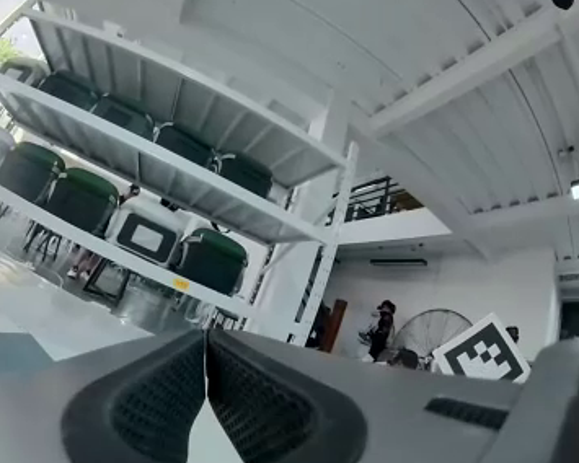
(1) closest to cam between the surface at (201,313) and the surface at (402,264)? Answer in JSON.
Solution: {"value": "surface at (201,313)"}
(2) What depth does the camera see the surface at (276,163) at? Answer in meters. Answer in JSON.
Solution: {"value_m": 1.63}
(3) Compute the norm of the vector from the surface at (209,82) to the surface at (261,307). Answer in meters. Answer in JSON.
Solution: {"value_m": 1.39}
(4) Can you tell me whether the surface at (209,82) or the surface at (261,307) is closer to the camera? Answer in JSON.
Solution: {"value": "surface at (209,82)"}
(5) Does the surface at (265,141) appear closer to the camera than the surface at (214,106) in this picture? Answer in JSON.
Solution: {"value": false}
